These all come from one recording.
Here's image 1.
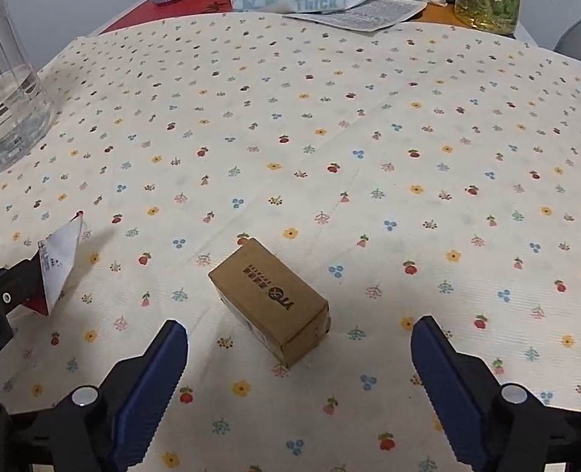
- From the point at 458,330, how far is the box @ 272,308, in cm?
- approx 9.0 centimetres
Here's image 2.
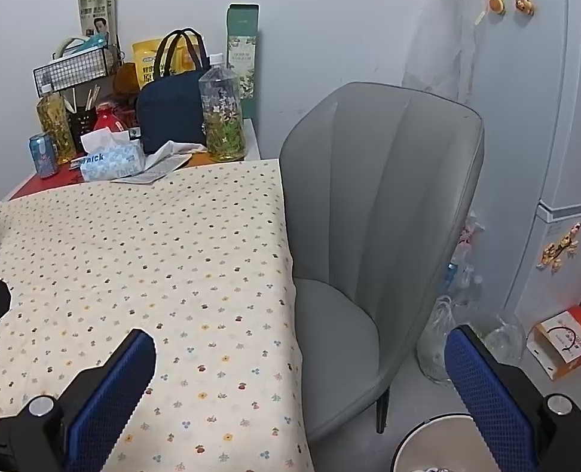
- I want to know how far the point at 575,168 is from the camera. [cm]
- The depth is 75.7 centimetres.
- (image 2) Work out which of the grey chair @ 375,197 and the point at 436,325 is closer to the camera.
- The grey chair @ 375,197 sits closer.
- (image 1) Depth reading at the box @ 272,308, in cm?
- Somewhere near 14.0 centimetres.
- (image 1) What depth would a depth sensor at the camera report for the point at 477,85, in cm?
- It's about 27.6 centimetres away.
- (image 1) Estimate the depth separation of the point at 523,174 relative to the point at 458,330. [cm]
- 5.4 centimetres more distance.
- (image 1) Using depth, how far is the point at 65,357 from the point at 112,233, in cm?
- Estimated: 8.3 centimetres.
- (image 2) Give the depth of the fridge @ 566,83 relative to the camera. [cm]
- 66.1 centimetres or so.
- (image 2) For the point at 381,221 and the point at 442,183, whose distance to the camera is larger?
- The point at 381,221 is the more distant one.
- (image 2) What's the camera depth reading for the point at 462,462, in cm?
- I'd estimate 61.7 centimetres.
